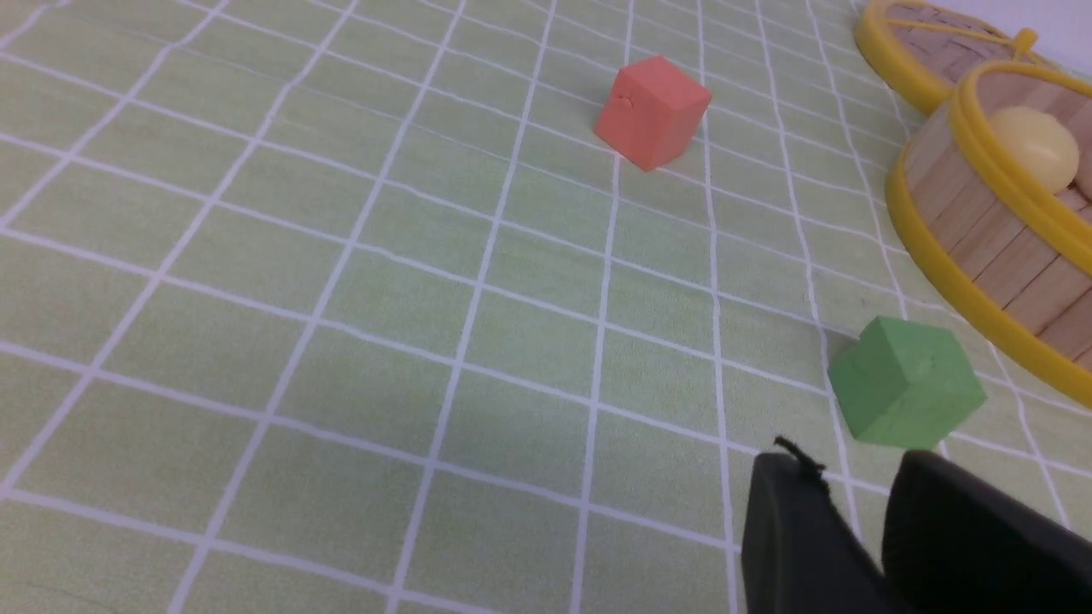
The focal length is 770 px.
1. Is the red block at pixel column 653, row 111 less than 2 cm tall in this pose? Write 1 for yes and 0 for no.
0
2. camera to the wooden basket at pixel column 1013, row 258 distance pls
Its depth is about 34.9 cm.
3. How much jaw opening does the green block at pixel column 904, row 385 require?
It's about 5.3 cm across.
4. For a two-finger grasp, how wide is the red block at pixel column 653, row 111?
About 4.7 cm.
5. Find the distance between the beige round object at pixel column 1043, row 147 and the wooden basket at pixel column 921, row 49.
Roughly 18.7 cm in a straight line.
